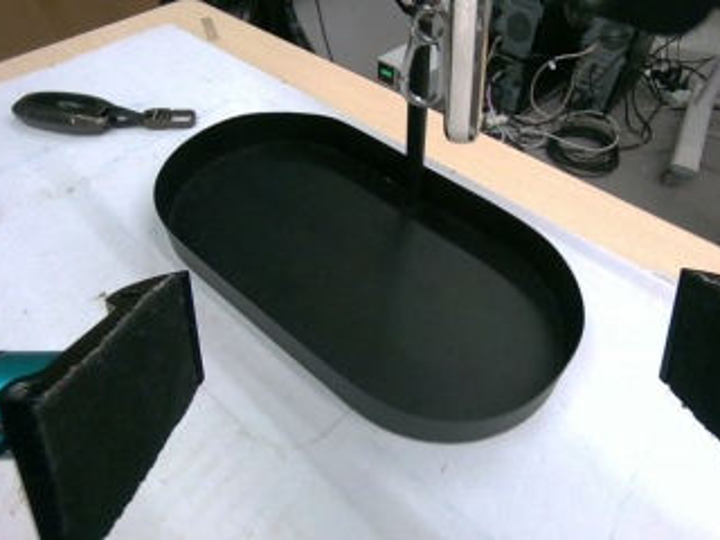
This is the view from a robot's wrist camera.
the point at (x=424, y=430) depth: 23 centimetres
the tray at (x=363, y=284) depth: 31 centimetres
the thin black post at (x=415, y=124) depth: 29 centimetres
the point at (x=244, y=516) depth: 22 centimetres
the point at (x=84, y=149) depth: 40 centimetres
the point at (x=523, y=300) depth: 30 centimetres
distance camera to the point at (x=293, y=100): 45 centimetres
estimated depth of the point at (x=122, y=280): 31 centimetres
